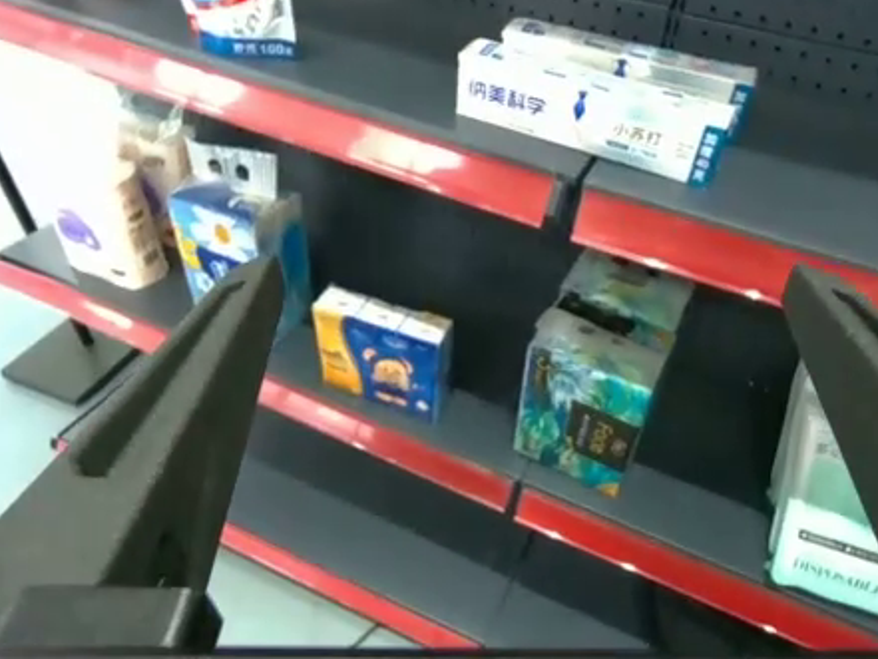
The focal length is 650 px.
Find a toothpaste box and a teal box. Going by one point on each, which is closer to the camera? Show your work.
Toothpaste box: at (646, 124), depth: about 49.8 cm
Teal box: at (594, 371), depth: about 65.1 cm
Compare the depths: 49.8 < 65.1
Closer: toothpaste box
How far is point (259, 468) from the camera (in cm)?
115.2
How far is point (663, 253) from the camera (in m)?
0.484
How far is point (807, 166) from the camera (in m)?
0.554
